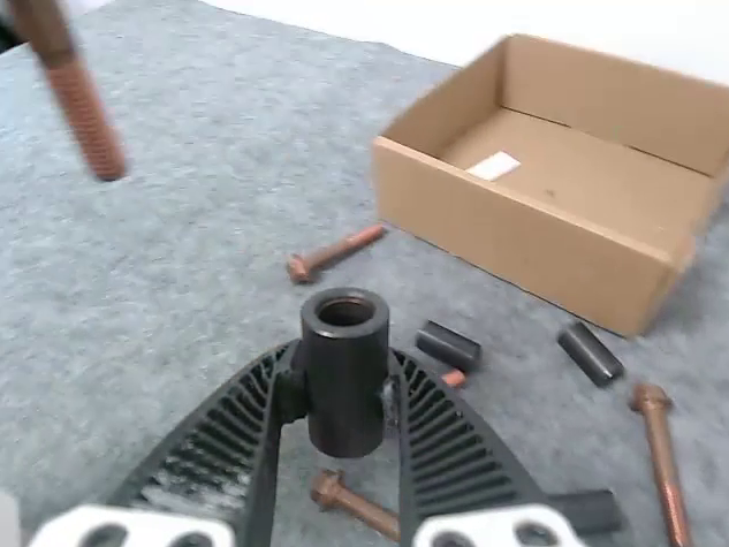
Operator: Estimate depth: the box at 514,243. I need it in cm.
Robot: Around 31.0 cm
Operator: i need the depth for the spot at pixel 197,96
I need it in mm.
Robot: Around 512 mm
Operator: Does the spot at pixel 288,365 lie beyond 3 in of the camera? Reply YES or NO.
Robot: YES
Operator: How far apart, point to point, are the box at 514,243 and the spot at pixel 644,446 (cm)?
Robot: Around 12.7 cm
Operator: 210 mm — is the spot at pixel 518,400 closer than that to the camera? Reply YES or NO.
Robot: NO
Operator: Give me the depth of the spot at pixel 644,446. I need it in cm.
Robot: Around 26.0 cm
